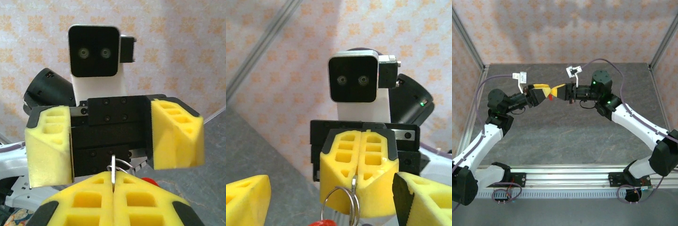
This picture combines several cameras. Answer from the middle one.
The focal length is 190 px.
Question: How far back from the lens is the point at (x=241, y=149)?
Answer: 24.6 inches.

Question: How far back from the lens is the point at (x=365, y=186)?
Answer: 3.7 inches.

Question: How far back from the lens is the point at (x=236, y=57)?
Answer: 29.1 inches.

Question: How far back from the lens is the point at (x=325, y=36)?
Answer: 30.3 inches.

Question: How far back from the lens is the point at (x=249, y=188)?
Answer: 2.9 inches.

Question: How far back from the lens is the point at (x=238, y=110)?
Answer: 33.5 inches.

